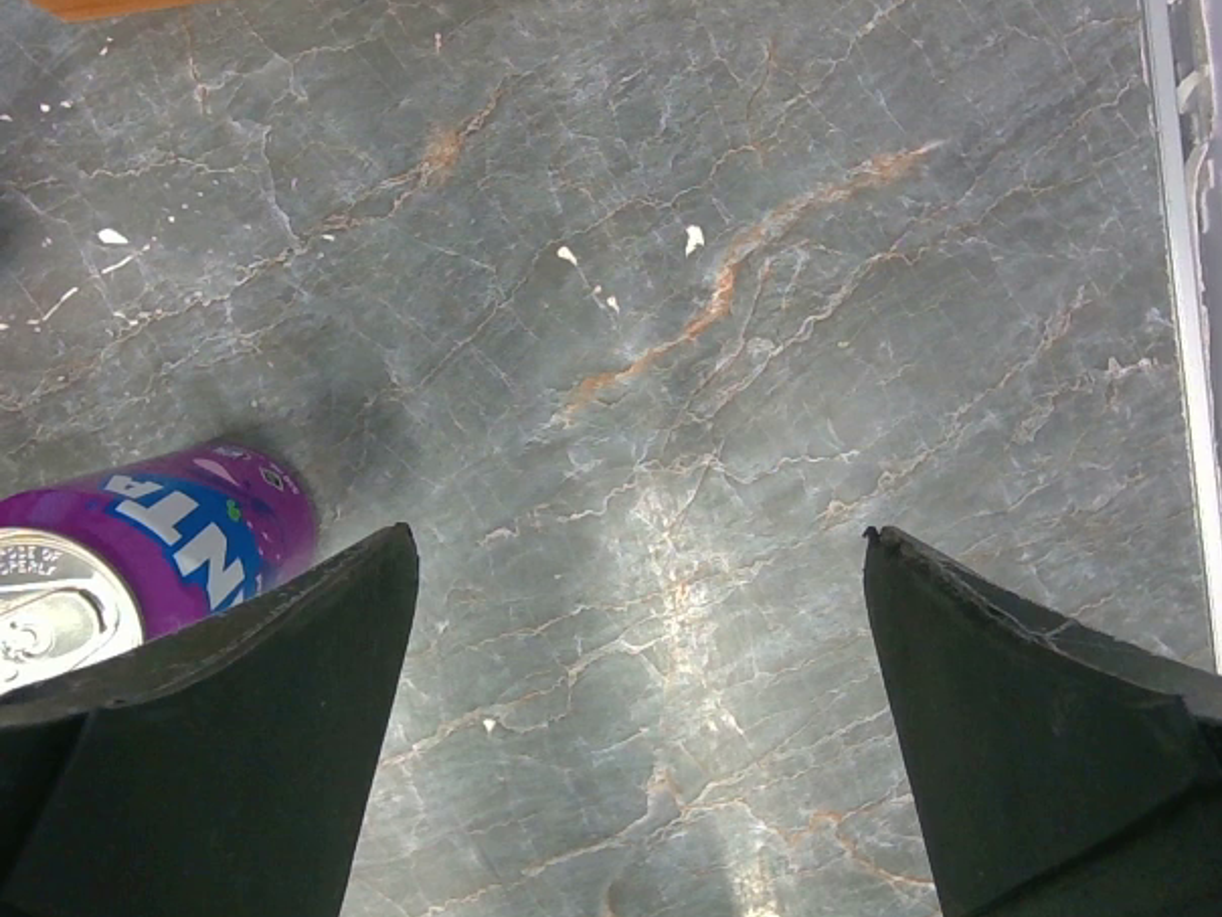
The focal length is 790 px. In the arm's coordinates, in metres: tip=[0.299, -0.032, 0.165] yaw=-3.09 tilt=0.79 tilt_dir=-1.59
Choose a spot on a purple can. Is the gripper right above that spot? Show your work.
Purple can: pixel (142, 553)
Where the gripper would land: (610, 465)
Gap right in the image ≈ -0.118 m
Gap up in the image ≈ -0.009 m
Image right, in the arm's axes = (cos(yaw), sin(yaw)) = (cos(-3.09), sin(-3.09)) = (-0.999, -0.052)
Image up, in the arm's axes = (-sin(yaw), cos(yaw)) = (0.052, -0.999)
Move = gap right × image right + gap up × image up = -0.118 × (-0.999, -0.052) + (-0.009) × (0.052, -0.999) = (0.117, 0.015) m
New position = tip + move = (0.299, -0.032) + (0.117, 0.015) = (0.416, -0.017) m
Length of the move = √(0.117² + 0.015²) = 0.118 m
Lined up (within 0.02 m)? 0.118 ≥ 0.02, so no
